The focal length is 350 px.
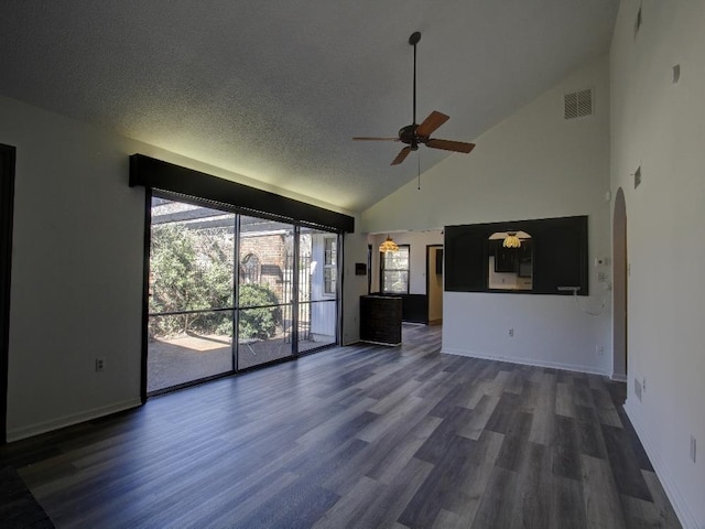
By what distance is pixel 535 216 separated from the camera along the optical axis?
5520mm

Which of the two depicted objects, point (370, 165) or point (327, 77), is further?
point (370, 165)

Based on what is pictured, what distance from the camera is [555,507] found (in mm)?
2125

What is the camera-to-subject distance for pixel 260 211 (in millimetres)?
4922

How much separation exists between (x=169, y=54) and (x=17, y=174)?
1.56m

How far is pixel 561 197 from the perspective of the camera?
210 inches

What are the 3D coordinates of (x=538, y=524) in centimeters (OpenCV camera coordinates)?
(103, 145, 197)

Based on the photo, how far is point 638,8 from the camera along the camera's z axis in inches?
126

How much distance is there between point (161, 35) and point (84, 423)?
335cm

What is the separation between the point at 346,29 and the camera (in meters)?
3.18

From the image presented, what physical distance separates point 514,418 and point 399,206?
4.32m

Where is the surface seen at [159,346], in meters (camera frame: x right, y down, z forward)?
(-2.19, 0.93, 4.01)

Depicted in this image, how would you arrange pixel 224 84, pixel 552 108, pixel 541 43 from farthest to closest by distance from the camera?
1. pixel 552 108
2. pixel 541 43
3. pixel 224 84

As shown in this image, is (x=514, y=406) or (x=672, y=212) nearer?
(x=672, y=212)

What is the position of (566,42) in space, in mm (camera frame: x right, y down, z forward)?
(2712, -2809, 4484)

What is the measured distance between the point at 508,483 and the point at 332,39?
380cm

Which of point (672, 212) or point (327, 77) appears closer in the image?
point (672, 212)

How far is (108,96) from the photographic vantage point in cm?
304

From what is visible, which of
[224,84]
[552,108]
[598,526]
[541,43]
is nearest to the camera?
[598,526]

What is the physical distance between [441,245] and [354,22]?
6.99 meters

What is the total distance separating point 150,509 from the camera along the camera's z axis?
2.05m

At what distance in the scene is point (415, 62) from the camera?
3818mm

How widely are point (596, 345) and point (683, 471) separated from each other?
11.0 ft
